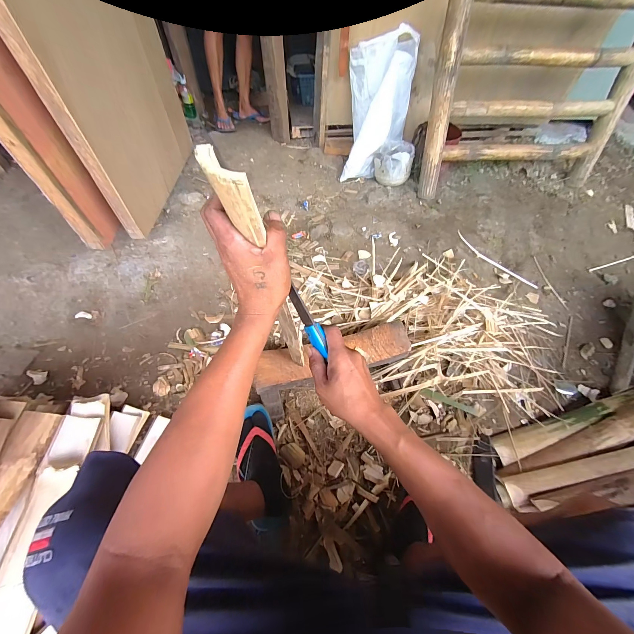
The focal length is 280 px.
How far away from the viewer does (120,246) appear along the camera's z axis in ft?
3.50

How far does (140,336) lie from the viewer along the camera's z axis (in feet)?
2.88

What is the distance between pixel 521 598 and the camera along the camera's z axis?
10.09 inches

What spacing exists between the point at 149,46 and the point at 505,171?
5.603 ft

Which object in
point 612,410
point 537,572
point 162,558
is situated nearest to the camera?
point 162,558

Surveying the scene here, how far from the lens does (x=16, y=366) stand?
2.562ft

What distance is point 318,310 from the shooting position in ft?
3.14

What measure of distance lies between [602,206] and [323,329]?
190.8 cm

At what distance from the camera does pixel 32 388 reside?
75.2cm

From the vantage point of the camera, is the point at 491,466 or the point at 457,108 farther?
the point at 457,108

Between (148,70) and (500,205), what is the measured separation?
1.59 m

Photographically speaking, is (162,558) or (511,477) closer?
(162,558)

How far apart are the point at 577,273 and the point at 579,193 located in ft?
1.74

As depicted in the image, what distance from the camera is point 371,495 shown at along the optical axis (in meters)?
0.67

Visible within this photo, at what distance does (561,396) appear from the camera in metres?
0.88

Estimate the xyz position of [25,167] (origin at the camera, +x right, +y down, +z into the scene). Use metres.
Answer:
(-0.769, -0.394, 0.737)

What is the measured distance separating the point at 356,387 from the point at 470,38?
5.740ft

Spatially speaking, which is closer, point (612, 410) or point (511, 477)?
point (511, 477)

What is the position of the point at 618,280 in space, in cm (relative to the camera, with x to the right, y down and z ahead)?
(129.6, -15.7, 120.0)

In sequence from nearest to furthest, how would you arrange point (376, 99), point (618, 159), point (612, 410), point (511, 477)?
1. point (511, 477)
2. point (612, 410)
3. point (376, 99)
4. point (618, 159)

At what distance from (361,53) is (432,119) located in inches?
15.82

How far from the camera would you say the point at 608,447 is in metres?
0.73

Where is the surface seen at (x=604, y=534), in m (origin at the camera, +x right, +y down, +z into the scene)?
(0.356, 0.269, 0.345)
